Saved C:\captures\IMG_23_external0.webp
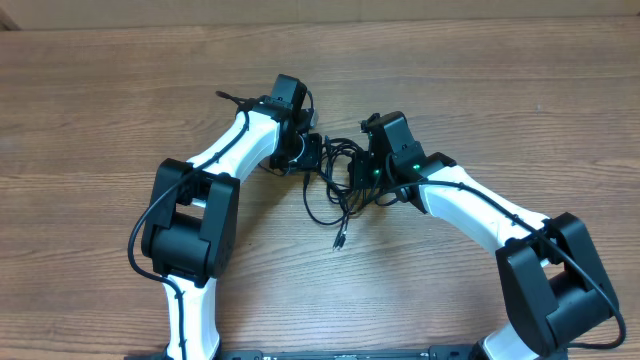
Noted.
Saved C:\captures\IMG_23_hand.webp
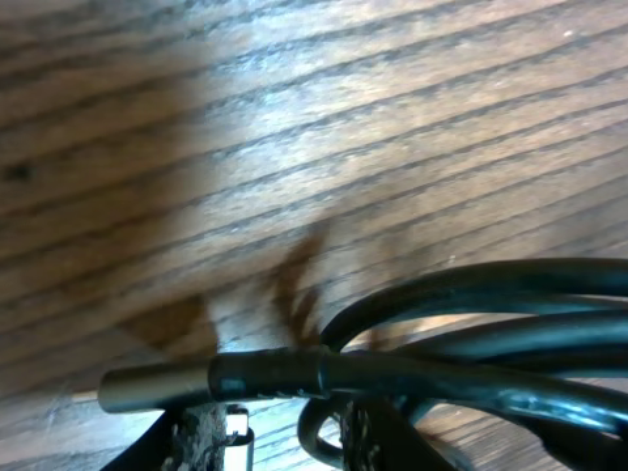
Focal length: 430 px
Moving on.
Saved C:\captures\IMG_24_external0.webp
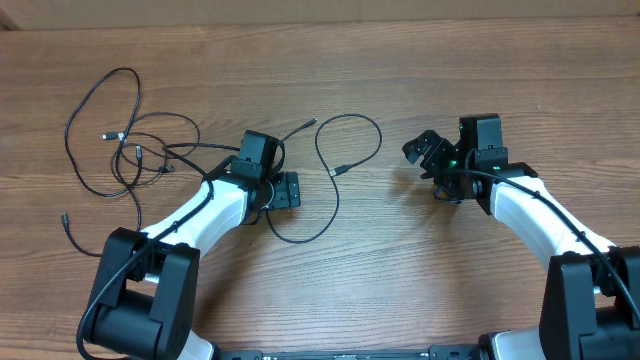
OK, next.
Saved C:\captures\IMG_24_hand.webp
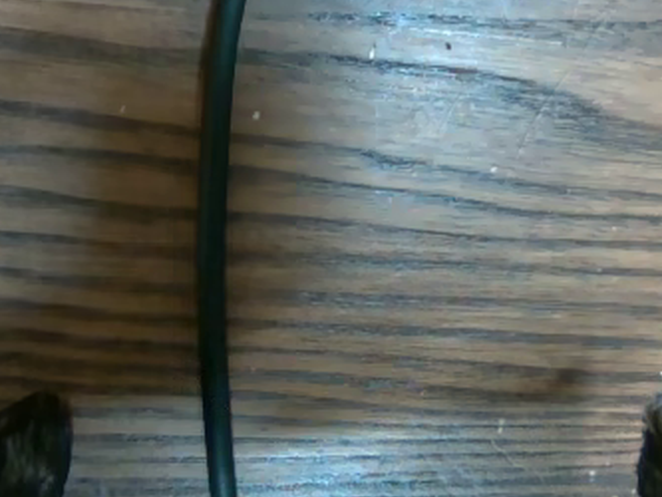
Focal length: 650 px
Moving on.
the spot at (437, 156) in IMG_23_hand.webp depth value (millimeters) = 101
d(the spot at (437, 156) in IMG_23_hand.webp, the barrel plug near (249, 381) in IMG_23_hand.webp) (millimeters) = 65
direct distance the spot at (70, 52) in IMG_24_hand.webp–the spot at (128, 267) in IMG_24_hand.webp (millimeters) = 32
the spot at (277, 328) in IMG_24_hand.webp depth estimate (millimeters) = 102
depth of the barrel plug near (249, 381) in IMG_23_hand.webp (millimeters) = 77
